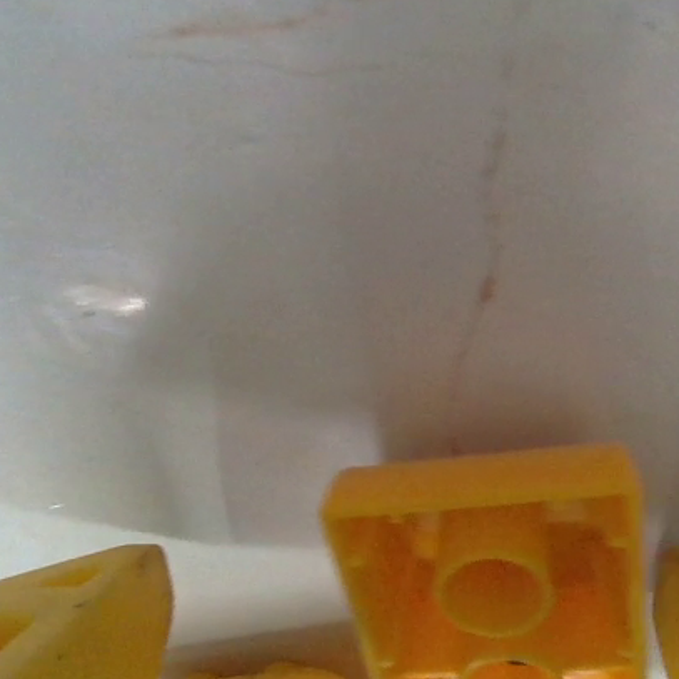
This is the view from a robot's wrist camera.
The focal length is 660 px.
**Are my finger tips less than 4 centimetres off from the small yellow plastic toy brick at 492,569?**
yes

